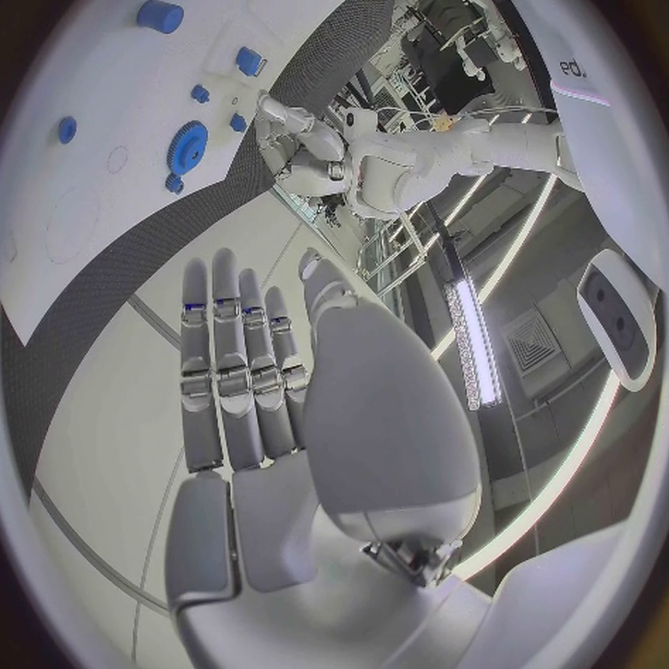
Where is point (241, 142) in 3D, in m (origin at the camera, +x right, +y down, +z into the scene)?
(-0.174, -0.293, 0.263)

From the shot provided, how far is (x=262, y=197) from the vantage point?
1.21 metres

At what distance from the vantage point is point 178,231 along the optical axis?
10.77 inches

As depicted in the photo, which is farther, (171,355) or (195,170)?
(171,355)

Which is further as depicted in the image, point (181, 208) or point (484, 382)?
point (484, 382)

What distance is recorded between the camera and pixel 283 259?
1280 millimetres

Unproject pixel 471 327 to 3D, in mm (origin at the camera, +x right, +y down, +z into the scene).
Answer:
(447, -19, 529)

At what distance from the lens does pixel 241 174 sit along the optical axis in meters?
0.36

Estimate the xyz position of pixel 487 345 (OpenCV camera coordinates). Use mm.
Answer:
(471, 28, 478)

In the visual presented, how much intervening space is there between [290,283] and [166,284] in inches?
33.93

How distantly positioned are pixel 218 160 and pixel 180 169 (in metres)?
0.11

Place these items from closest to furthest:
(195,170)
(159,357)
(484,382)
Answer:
(195,170) → (484,382) → (159,357)

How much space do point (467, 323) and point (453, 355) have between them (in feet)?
6.47

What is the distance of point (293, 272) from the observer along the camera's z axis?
1.30m

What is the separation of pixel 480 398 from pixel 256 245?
138.1cm

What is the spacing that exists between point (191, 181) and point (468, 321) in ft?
2.51

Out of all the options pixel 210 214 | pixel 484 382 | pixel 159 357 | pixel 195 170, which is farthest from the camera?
pixel 159 357

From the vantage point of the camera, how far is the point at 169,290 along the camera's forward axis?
93.5cm

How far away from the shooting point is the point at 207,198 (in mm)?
300

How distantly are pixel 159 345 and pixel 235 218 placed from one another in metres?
0.85

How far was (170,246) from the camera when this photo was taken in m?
0.27

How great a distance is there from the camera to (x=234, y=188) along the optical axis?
0.39m
